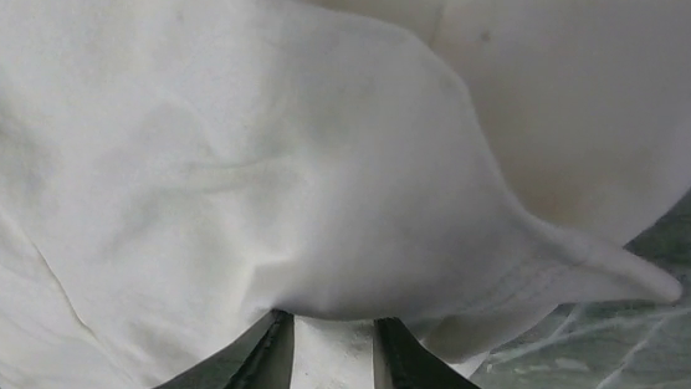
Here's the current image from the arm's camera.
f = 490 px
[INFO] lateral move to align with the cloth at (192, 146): Left 33 mm.
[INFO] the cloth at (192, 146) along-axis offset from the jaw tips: 13 mm.
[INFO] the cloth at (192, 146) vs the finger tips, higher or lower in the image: Higher.
